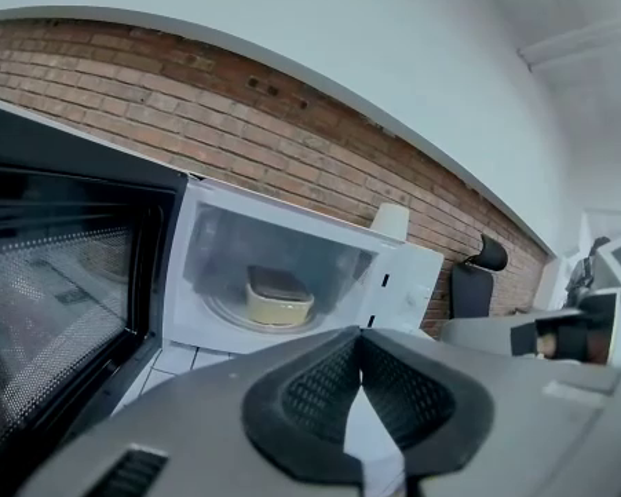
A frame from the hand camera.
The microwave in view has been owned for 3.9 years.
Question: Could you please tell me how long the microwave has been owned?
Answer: 3.9 years

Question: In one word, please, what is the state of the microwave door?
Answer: Open

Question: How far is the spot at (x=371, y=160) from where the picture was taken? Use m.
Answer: 0.755

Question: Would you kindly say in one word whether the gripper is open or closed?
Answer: Closed

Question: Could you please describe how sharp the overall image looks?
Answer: Slightly soft and hazy

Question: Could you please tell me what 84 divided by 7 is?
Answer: 84 divided by 7 is 12.

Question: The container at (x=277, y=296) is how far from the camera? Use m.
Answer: 0.351

